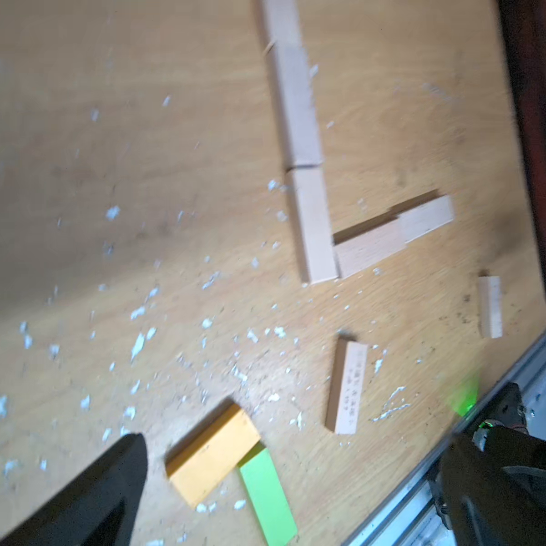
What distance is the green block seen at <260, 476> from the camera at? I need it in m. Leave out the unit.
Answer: 0.229
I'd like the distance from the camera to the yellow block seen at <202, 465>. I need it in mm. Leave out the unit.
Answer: 205
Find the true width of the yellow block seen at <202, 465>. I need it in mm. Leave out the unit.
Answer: 33
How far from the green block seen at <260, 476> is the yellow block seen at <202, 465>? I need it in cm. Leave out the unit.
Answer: 4.9
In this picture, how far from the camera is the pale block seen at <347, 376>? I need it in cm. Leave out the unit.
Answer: 27.3
